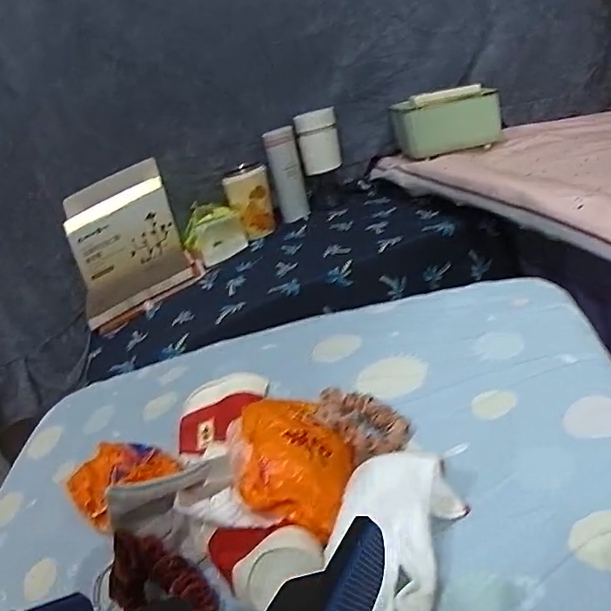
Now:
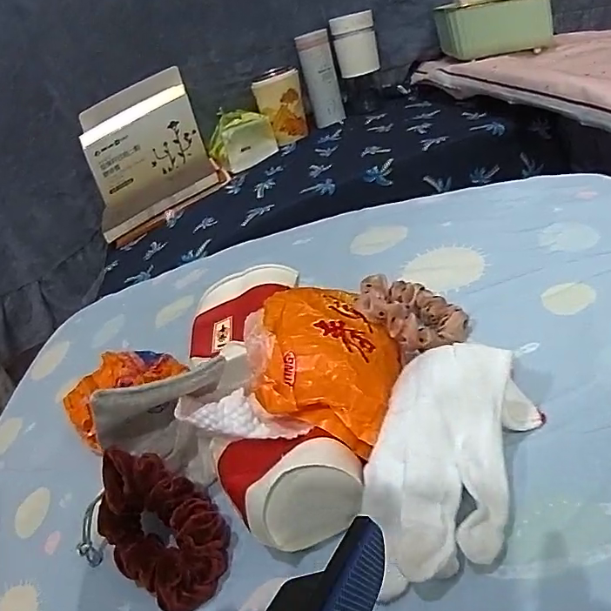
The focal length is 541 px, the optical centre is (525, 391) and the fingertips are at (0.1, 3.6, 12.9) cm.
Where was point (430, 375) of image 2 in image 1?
[373, 478]
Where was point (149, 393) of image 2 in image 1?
[152, 488]
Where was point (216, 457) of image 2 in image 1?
[206, 539]
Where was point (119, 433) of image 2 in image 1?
[126, 518]
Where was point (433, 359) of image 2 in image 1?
[375, 465]
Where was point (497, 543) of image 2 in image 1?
[427, 607]
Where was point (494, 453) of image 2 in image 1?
[424, 539]
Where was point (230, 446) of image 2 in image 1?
[217, 531]
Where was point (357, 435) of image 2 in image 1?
[318, 524]
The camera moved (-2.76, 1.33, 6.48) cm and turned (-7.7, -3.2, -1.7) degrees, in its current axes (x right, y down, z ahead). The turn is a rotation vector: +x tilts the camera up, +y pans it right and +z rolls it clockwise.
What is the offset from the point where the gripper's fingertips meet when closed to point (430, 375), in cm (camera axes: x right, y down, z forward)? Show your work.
Same point in image 1: (373, 478)
Lens distortion: too large to triangulate
Estimated depth: about 23.0 cm
Right of the camera = (x - centre x) * depth / focal length = (430 - 525) * 23.0 / 541 = -4.0 cm
Down from the camera = (y - centre y) * depth / focal length = (375 - 391) * 23.0 / 541 = -0.7 cm
Offset = (right, down, depth) - fingertips = (-4.0, -0.7, 23.0) - (0.1, 3.6, 12.9) = (-4.1, -4.3, 10.1) cm
Between the fingers? no
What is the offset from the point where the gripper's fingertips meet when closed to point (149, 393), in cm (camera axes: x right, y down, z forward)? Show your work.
Same point in image 1: (152, 488)
Lens distortion: too large to triangulate
Estimated depth: about 20.6 cm
Right of the camera: about -17.4 cm
Down from the camera: about 0.1 cm
Offset = (right, down, depth) - fingertips = (-17.4, 0.1, 20.6) - (0.1, 3.6, 12.9) = (-17.5, -3.5, 7.7) cm
Between the fingers? no
